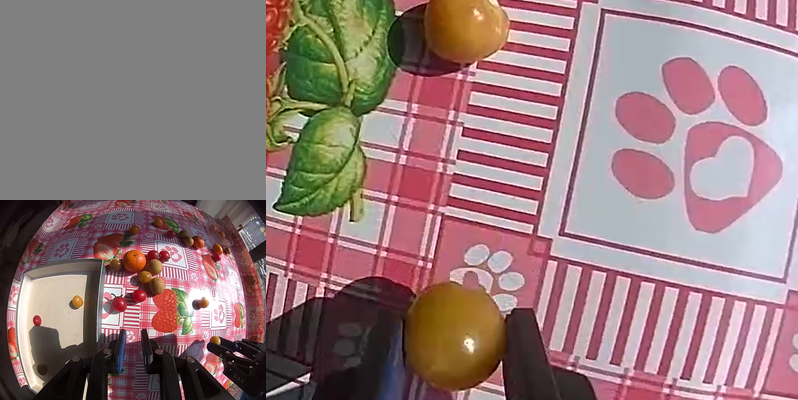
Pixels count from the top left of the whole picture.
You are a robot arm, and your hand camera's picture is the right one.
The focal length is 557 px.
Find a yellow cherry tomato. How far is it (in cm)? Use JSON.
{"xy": [456, 336], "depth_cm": 10.8}
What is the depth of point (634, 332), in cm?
13.0
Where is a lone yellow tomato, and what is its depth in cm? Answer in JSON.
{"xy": [465, 21], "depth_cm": 13.3}
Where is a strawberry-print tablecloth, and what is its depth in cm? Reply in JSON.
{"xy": [691, 132], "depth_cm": 12.9}
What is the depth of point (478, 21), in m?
0.133
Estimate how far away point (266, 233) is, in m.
0.155
